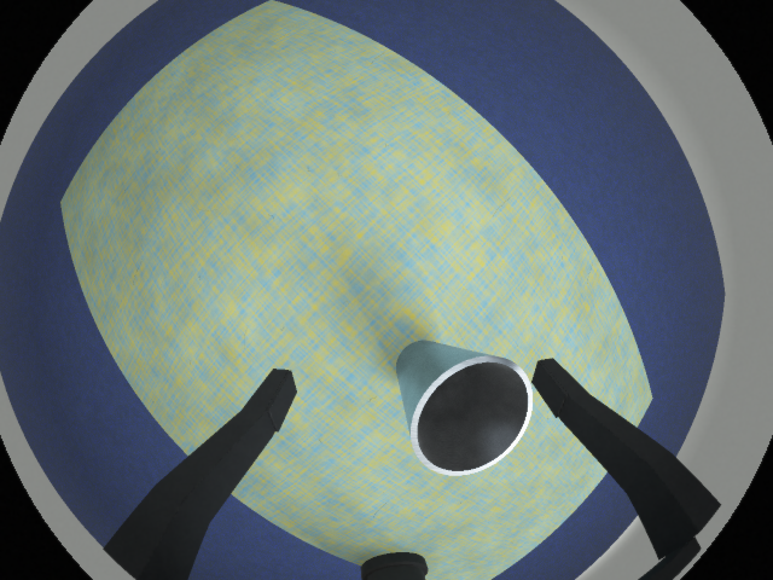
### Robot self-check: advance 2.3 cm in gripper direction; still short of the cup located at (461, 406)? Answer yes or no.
yes

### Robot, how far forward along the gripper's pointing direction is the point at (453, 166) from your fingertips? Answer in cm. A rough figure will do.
17 cm along the approach axis.

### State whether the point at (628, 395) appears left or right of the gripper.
Right for the point at (628, 395).

